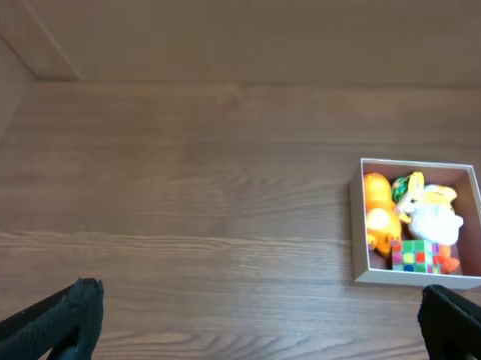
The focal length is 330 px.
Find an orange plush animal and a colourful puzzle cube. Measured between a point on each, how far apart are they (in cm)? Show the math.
Orange plush animal: pixel (381, 221), depth ≈ 52.9 cm
Colourful puzzle cube: pixel (415, 253), depth ≈ 50.6 cm
Offset across the image ≈ 6.6 cm
Depth offset = 52.9 - 50.6 = 2.3 cm
Distance = sqrt(offset across the image^2 + depth offset^2) = sqrt(6.6^2 + 2.3^2) = 7.0 cm
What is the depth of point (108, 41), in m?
0.669
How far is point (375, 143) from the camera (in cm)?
68.4
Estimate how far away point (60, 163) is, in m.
0.665
